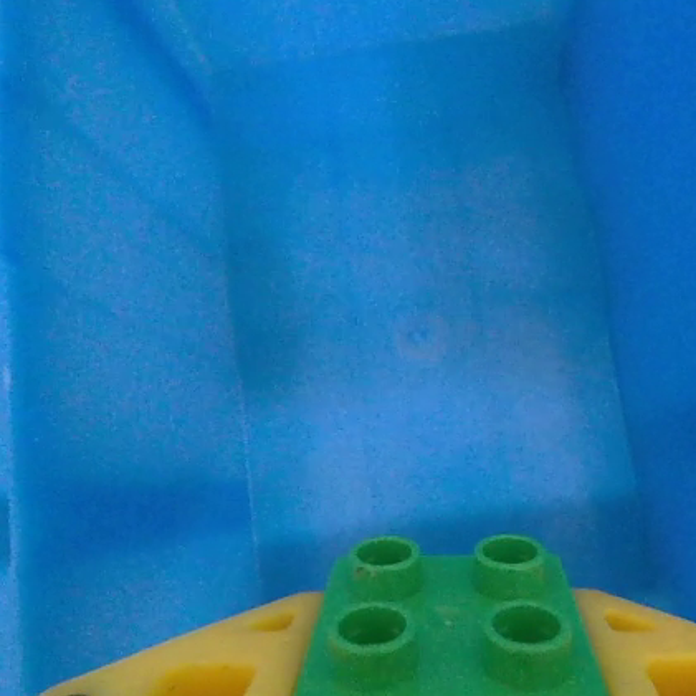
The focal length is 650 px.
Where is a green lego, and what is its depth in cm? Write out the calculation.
Pixel: (450, 670)
Edges: (306, 658), (594, 658)
Size in the image = 594 − 306 = 288 px
Physical size ≈ 3.2 cm
Depth = focal length × physical size ÷ size in the image = 650 × 3.2 ÷ 288 = 7.2 cm
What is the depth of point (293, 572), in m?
0.209
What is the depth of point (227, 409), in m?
0.206
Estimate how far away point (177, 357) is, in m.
0.176
